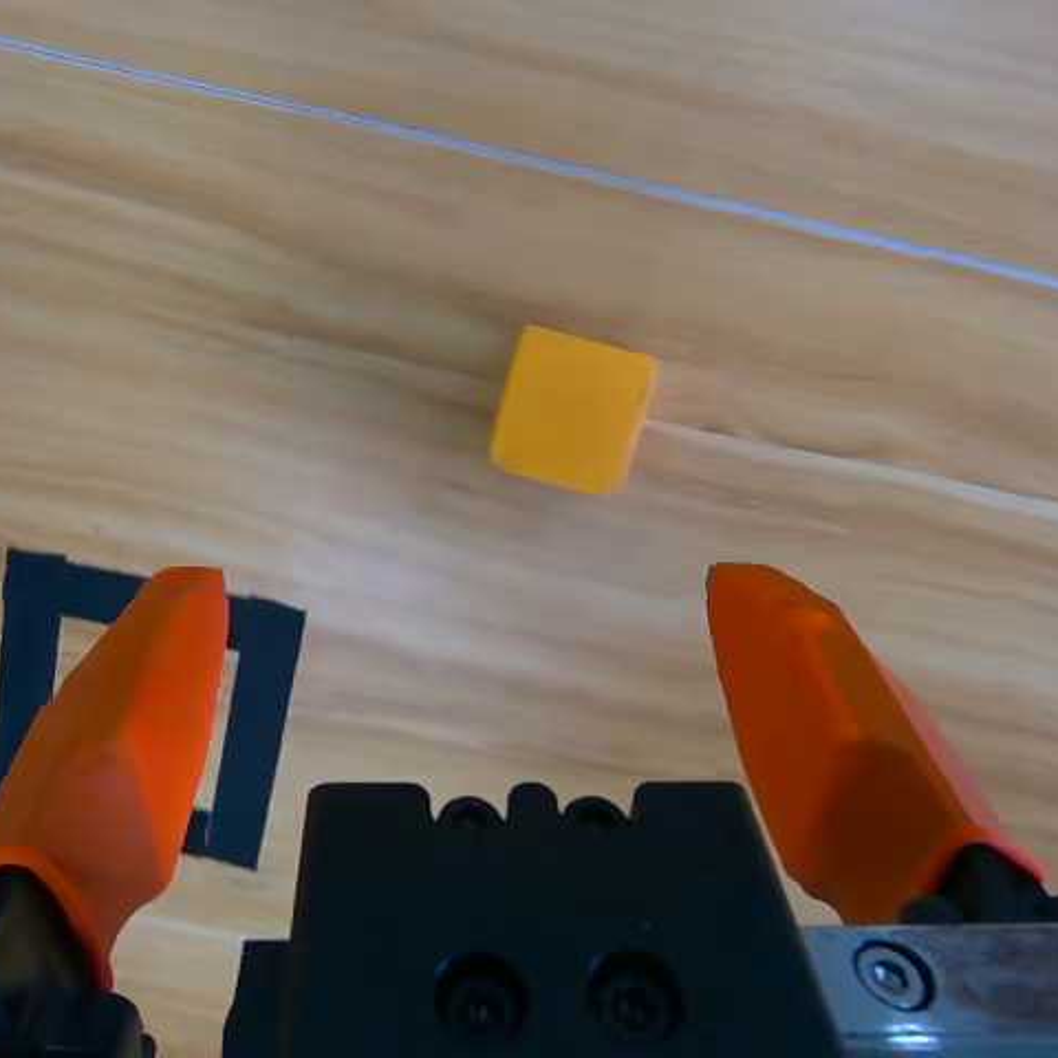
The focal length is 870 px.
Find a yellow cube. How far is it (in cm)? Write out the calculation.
Pixel: (578, 395)
Endpoints: (553, 484), (592, 341)
Apparent span = √((592 - 553)² + (484 - 341)²) = 148 px
Real span ≈ 4.0 cm
Distance = focal length · real span / apparent span = 870 · 4.0 / 148 = 23.5 cm
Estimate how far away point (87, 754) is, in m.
0.097
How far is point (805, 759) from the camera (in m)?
0.112
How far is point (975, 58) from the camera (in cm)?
24.8
